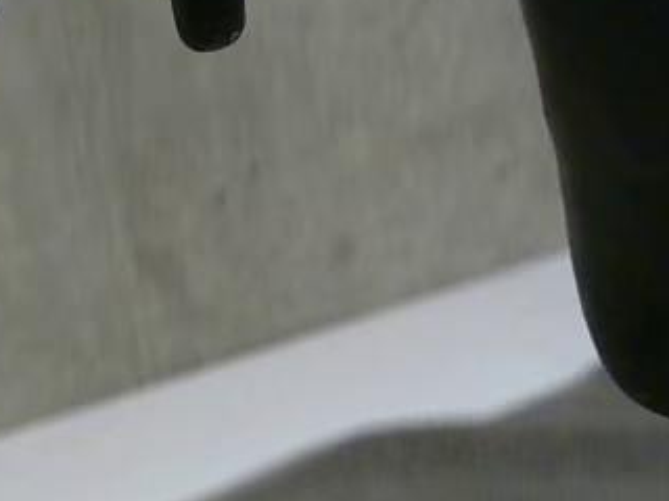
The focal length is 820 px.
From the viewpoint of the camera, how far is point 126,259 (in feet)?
2.229

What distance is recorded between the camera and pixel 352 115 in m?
0.769

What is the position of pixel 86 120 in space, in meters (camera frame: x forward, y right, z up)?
(0.645, -0.201, 0.106)

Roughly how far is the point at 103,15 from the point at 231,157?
0.530 feet

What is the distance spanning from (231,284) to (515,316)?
0.255 m

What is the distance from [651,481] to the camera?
17.24 inches

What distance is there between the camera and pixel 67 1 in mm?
623

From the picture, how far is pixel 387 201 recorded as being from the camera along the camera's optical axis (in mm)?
802

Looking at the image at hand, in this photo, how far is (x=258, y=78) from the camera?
0.715m

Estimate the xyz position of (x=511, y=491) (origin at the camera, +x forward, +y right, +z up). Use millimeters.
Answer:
(441, 89, -124)

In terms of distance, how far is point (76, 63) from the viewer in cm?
63.3

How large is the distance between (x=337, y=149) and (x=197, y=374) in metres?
0.243

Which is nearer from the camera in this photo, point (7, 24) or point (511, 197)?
point (7, 24)

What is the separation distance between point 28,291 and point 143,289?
0.322ft

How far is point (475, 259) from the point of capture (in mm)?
867

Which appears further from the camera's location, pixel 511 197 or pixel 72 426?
pixel 511 197

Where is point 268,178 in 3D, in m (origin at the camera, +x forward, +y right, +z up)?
(0.735, -0.060, 0.065)

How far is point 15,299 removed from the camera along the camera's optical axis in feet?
2.088

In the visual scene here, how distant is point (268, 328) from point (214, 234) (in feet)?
0.345

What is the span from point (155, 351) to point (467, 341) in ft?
0.872
